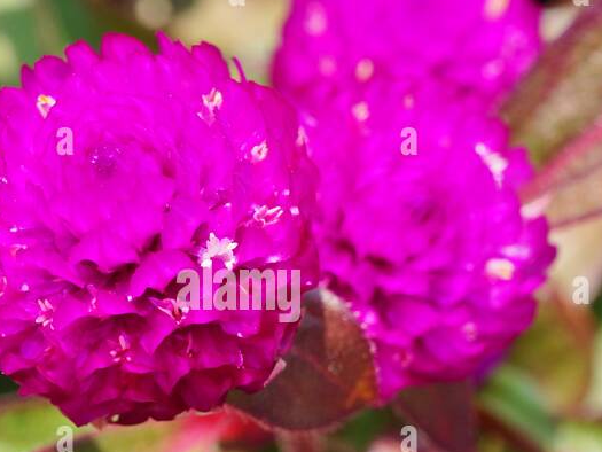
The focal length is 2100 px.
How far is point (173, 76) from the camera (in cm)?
12.2
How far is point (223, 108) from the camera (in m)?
0.120
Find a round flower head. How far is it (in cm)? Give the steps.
Pixel: (132, 230)
Edges: (57, 403), (212, 47)
Span in the image = sqrt((212 - 57)**2 + (403 - 47)**2) = 388 px
Physical span ~ 2.2 cm
Depth = focal length * physical span / span in the image = 2100 * 2.2 / 388 = 11.9 cm
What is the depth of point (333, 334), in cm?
12.6
